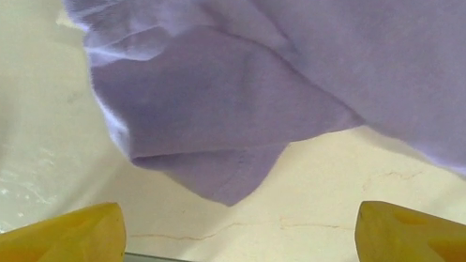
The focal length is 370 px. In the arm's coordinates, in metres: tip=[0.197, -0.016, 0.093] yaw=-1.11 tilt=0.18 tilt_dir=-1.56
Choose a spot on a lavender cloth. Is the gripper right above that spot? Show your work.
Lavender cloth: at (263, 4)
Where the gripper would land: (209, 78)
Gap right in the picture ≈ 0.023 m
Gap up in the picture ≈ 0.031 m
Picture right, in the arm's axes = (cos(yaw), sin(yaw)) = (cos(-1.11), sin(-1.11)) = (0.445, -0.896)
Picture up, in the arm's axes = (-sin(yaw), cos(yaw)) = (0.896, 0.445)
Move = gap right × picture right + gap up × picture up = 0.023 × (0.445, -0.896) + 0.031 × (0.896, 0.445) = (0.038, -0.007) m
New position = tip + move = (0.197, -0.016) + (0.038, -0.007) = (0.235, -0.023) m
Length of the move = √(0.038² + (-0.007)²) = 0.039 m
Lined up (within 0.02 m)? 0.039 ≥ 0.02, so no
